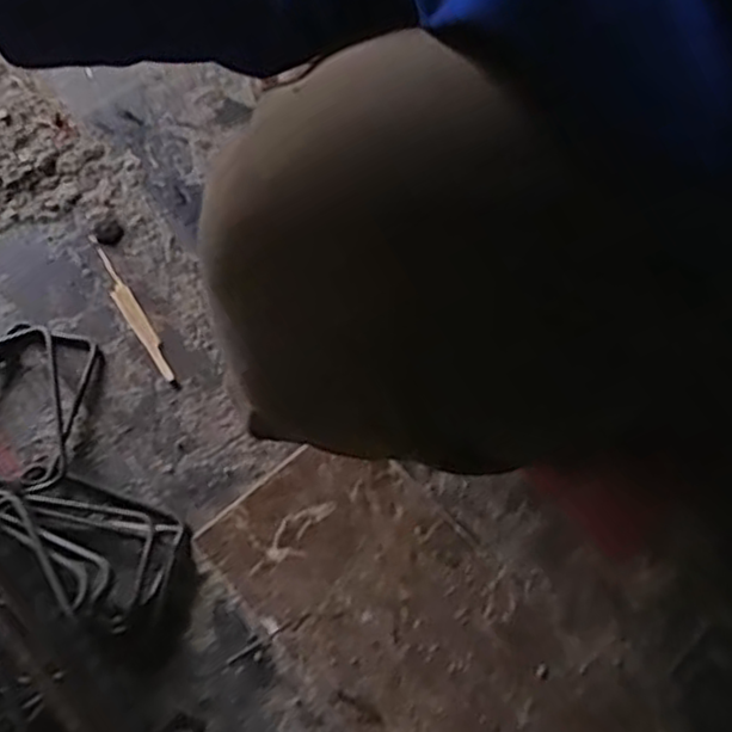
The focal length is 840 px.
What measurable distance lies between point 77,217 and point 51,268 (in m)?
0.049

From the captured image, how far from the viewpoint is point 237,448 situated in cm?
57.3

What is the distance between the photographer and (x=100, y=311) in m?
0.616

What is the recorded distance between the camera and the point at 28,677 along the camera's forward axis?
46.7 centimetres

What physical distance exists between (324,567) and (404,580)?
0.051 meters

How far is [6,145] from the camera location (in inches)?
26.76

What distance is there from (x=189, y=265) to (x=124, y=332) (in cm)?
7.4

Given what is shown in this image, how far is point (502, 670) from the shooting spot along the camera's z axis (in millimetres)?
516

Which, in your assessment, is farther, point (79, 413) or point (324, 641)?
point (79, 413)

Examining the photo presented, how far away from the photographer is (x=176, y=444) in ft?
1.879

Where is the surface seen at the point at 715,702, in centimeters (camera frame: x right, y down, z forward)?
(21.0, 20.2, 51.8)

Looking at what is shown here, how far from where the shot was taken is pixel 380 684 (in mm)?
510

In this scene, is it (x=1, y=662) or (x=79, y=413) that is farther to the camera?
(x=79, y=413)

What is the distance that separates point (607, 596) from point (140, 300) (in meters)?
0.387

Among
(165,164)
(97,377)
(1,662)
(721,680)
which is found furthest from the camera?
(165,164)

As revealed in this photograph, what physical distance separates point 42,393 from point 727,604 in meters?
0.480

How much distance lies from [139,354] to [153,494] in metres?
0.108

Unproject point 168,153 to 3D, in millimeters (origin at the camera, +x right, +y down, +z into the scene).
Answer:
(-165, -178, 691)

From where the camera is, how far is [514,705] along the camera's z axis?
1.657 ft

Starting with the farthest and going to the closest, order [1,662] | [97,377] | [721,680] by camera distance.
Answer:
1. [97,377]
2. [721,680]
3. [1,662]

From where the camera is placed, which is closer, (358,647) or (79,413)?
(358,647)

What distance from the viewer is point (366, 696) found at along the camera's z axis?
0.506 meters

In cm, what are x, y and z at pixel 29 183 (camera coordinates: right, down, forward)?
(-27.2, -14.8, 66.4)
